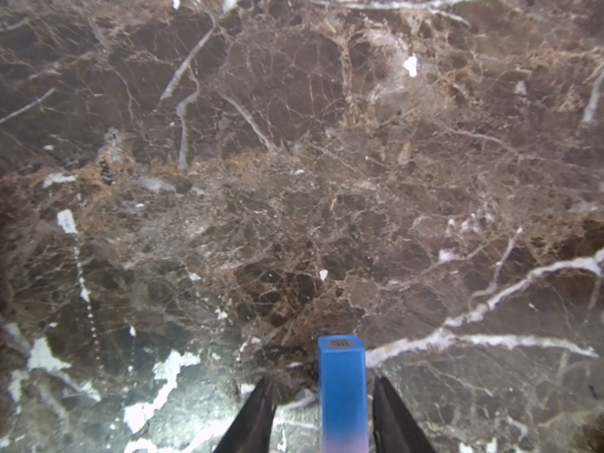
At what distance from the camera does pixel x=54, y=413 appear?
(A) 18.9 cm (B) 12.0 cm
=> (B)
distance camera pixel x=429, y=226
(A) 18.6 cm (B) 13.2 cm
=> (B)
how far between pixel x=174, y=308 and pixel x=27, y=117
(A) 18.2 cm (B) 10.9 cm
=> (B)
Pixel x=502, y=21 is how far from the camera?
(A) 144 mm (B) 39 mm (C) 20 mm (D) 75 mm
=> (A)
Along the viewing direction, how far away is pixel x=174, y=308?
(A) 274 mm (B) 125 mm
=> (B)
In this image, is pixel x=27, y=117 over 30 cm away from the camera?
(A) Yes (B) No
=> (B)
